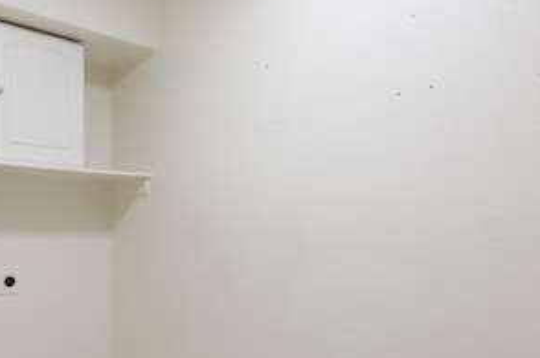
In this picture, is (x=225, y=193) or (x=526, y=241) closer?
(x=526, y=241)

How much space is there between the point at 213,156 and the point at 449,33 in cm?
111

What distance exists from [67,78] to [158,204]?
0.75 m

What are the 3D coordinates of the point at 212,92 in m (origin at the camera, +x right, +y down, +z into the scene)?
(-0.28, -0.39, 2.51)

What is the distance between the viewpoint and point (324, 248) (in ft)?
6.61

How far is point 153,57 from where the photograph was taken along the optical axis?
9.37ft

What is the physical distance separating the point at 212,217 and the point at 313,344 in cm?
75

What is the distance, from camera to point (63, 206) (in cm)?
277

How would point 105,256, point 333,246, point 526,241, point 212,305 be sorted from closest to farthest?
1. point 526,241
2. point 333,246
3. point 212,305
4. point 105,256

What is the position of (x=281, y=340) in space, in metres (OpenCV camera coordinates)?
(0.04, 0.66, 2.11)

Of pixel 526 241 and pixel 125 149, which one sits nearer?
pixel 526 241

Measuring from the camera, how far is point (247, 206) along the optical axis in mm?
2289

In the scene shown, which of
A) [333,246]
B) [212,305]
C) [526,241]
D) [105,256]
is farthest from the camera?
[105,256]

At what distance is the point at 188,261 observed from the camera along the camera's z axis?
2515 mm

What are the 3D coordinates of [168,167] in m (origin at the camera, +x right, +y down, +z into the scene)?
(-0.52, -0.05, 2.67)

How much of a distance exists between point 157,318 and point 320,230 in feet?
3.63

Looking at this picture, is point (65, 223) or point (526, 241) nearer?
point (526, 241)

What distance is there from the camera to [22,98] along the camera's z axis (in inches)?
95.3

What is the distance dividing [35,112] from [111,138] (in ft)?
2.07

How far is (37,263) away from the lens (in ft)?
8.59

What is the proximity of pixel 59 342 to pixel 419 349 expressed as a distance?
187 cm

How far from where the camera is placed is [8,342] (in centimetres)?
245

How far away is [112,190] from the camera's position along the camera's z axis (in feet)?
9.74
